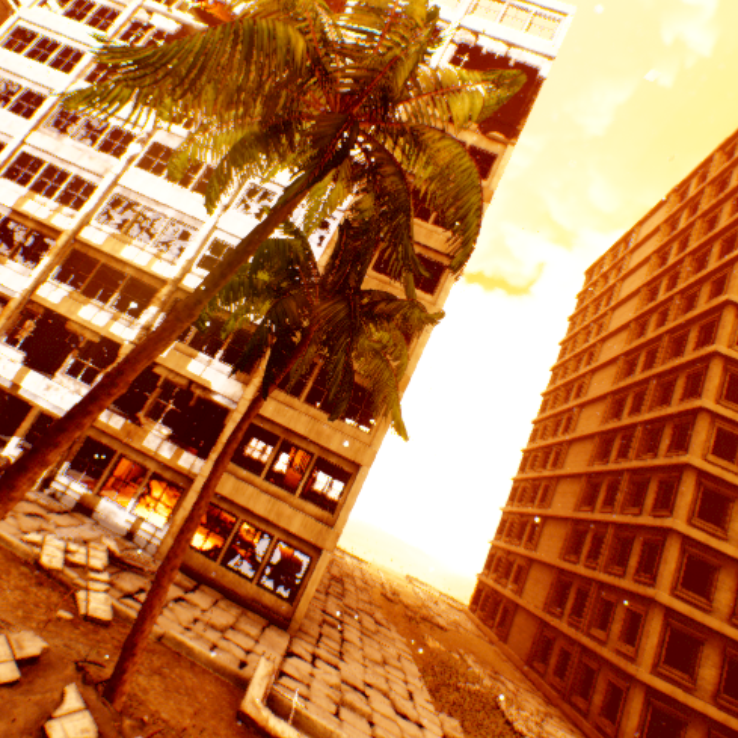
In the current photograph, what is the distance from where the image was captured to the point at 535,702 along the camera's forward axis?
24.0 m

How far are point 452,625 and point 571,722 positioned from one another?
426 inches

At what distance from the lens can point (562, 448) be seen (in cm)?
3891

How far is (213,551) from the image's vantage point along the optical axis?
57.5ft

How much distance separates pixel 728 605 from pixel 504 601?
1762 cm

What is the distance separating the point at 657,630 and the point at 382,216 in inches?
897

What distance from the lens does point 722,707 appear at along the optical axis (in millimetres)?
21629

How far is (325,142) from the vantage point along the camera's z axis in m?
6.34

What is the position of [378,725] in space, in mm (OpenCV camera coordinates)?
(155, 8665, 12777)

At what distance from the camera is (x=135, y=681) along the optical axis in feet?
29.2

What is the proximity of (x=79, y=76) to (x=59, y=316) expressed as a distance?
11.5 meters

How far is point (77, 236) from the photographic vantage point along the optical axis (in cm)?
1900

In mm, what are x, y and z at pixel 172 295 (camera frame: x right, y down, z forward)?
(-7905, -3023, 18721)

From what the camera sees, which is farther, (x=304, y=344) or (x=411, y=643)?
(x=411, y=643)

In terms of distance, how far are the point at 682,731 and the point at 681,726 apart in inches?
5.4

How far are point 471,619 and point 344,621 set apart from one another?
2505cm

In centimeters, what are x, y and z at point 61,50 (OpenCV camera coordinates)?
(-1510, -1560, 2148)

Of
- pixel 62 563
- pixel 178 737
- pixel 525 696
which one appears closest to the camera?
pixel 178 737

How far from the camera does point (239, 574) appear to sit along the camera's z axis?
16.5 meters

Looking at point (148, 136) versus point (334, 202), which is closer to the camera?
point (334, 202)

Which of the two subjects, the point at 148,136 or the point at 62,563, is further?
the point at 148,136

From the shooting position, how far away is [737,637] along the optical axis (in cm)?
2190

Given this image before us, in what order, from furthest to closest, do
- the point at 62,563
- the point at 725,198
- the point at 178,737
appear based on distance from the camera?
the point at 725,198 > the point at 62,563 > the point at 178,737
